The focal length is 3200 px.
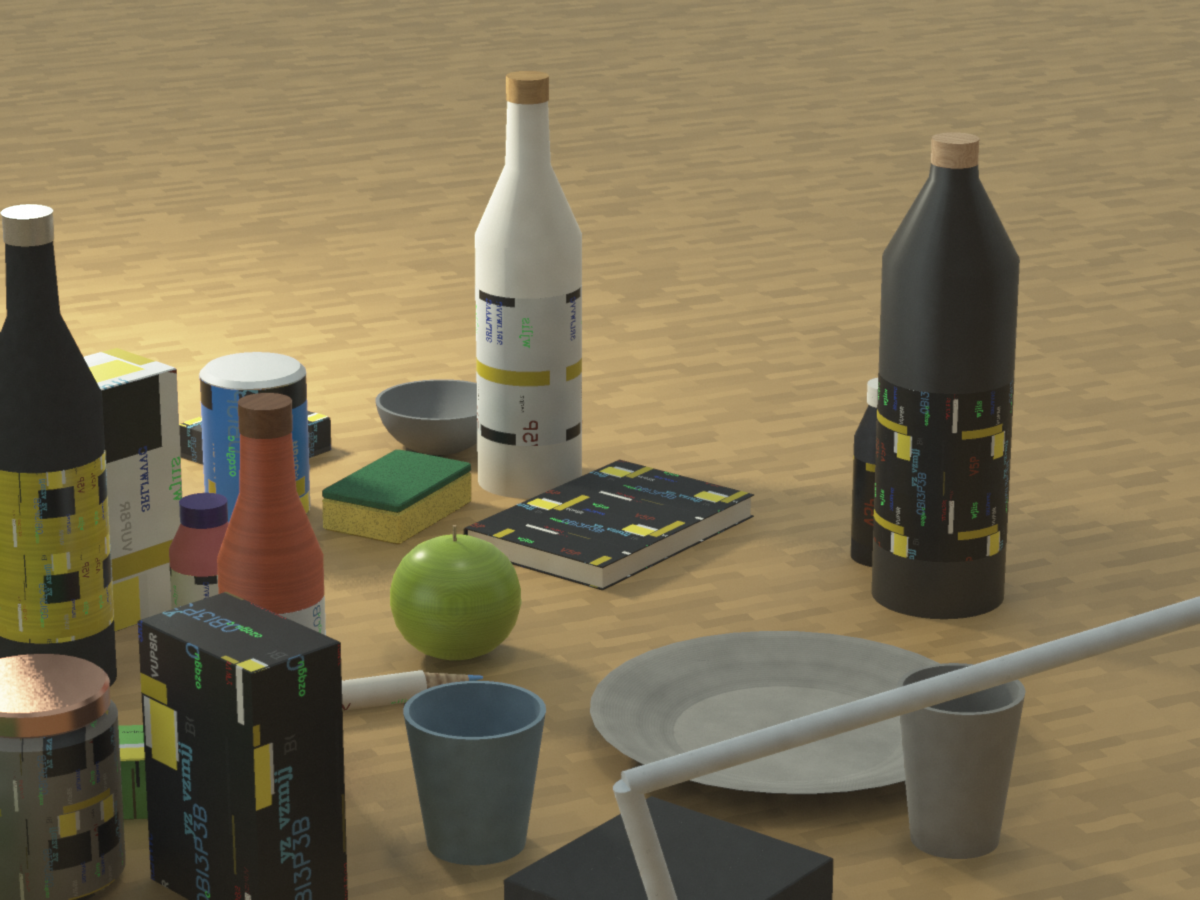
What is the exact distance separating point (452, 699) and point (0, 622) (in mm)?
330

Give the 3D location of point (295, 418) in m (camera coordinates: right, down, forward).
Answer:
(-0.211, -0.022, 2.225)

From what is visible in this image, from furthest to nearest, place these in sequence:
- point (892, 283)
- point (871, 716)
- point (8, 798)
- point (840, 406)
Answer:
point (840, 406), point (892, 283), point (8, 798), point (871, 716)

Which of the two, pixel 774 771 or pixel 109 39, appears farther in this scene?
pixel 109 39

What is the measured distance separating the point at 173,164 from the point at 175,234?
260mm

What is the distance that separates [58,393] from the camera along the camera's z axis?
1.904m

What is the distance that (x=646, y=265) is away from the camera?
286.5 cm

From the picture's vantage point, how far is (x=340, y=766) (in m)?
1.685

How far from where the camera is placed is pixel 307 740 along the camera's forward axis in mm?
1663

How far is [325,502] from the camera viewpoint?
223.2cm

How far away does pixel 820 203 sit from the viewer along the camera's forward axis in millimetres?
3065

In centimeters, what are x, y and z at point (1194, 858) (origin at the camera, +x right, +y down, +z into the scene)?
(32.8, 22.5, 176.6)

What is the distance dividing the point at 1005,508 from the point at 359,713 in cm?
45.2

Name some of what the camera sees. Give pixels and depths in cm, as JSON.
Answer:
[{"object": "bottle", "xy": [528, 312], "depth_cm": 225.4}]

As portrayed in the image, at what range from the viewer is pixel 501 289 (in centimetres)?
225.4

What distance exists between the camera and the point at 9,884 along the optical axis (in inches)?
66.86

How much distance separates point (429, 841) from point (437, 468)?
0.544m

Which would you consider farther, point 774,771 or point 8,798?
point 774,771
